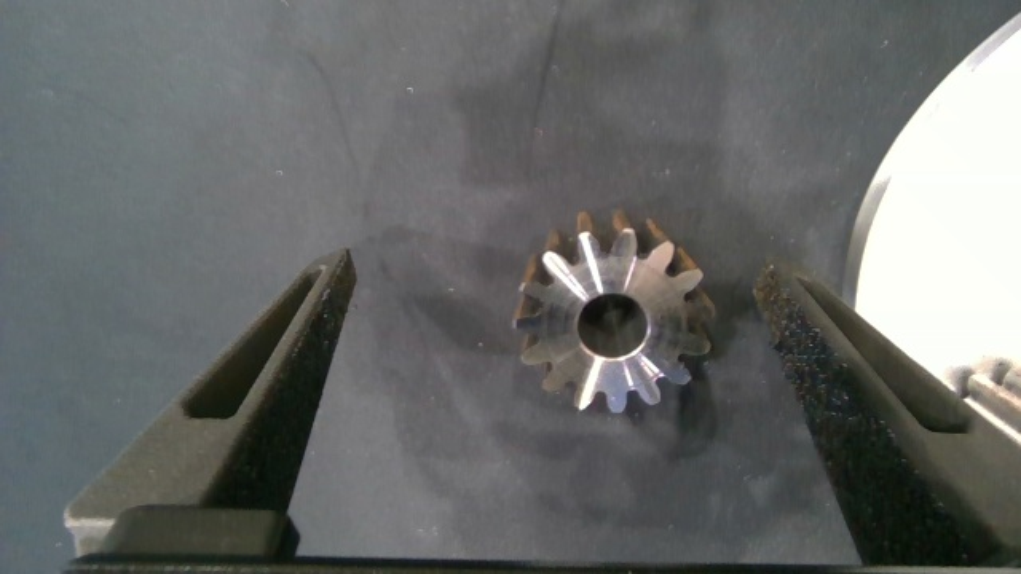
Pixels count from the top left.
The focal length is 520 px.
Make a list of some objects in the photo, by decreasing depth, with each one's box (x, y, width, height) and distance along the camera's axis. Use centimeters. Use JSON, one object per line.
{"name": "white round plate", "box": [844, 16, 177, 370], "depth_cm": 11.8}
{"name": "silver metal gear", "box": [514, 226, 196, 187], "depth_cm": 11.6}

